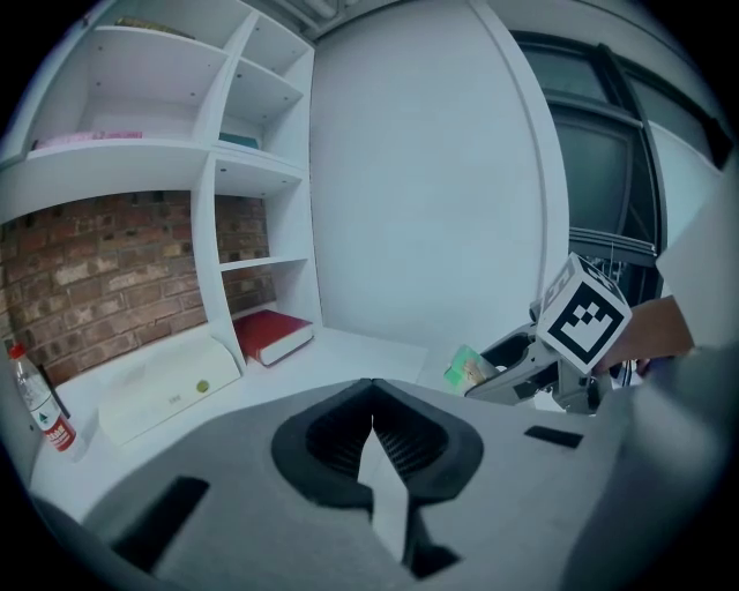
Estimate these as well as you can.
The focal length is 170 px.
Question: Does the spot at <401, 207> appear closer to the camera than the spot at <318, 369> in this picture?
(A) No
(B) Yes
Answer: A

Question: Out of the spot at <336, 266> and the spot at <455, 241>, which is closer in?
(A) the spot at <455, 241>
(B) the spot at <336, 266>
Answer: A

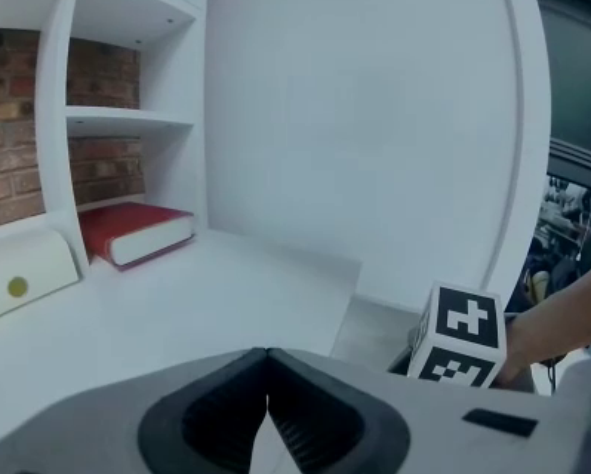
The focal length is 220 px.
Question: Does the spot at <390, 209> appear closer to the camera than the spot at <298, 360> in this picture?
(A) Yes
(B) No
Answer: B

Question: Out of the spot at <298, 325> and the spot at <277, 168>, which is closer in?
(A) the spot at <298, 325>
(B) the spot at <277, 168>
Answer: A

